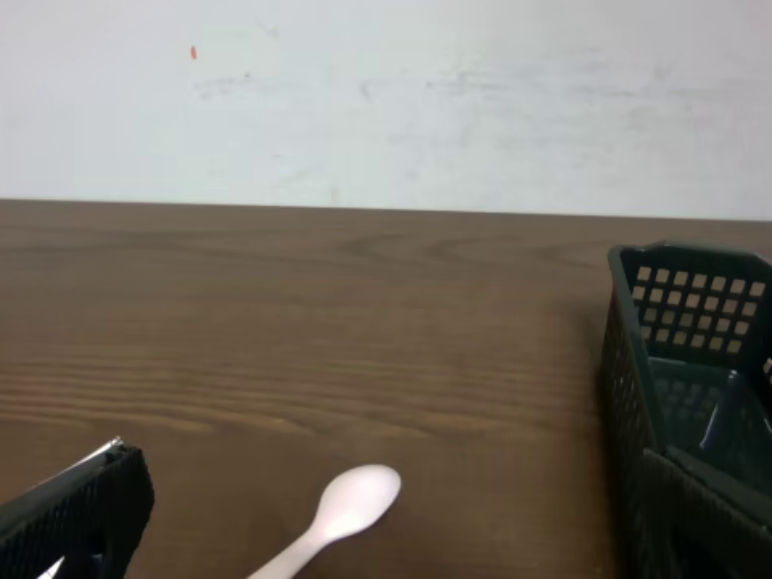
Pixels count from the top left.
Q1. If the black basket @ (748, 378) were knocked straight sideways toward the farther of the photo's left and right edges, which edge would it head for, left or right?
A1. left

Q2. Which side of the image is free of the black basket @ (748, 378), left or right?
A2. left

